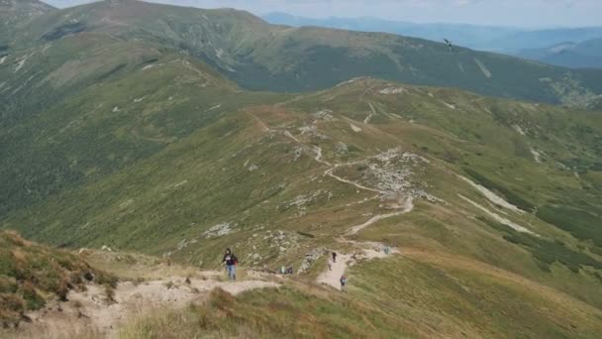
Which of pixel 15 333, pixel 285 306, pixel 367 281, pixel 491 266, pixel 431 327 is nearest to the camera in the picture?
pixel 15 333

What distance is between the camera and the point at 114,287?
27.6 meters

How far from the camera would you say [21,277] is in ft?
75.5

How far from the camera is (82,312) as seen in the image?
23.0 metres

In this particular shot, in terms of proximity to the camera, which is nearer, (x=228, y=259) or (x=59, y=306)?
(x=59, y=306)

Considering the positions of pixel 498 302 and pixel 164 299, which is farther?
pixel 498 302

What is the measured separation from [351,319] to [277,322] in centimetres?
984

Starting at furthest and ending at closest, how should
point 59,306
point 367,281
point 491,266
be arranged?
1. point 491,266
2. point 367,281
3. point 59,306

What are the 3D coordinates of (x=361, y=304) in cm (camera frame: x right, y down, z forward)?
(479, 1064, 3722)

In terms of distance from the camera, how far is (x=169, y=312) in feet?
63.2

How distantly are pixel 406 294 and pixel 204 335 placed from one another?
38.0m

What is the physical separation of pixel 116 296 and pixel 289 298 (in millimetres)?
11257

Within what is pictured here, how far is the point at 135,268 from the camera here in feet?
126

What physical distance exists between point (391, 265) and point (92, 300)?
40660 millimetres

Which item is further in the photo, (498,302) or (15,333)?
(498,302)

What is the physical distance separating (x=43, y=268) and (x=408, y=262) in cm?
4666

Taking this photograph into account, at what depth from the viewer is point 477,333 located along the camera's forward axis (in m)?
49.8

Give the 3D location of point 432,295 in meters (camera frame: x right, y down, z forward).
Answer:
(15.19, 14.62, 54.78)

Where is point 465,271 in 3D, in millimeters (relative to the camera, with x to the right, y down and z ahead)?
(22939, 14122, 65812)

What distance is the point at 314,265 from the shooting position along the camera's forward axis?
57.2 meters

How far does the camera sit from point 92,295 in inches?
989

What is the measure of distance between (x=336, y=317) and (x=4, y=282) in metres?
19.0

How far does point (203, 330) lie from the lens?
736 inches
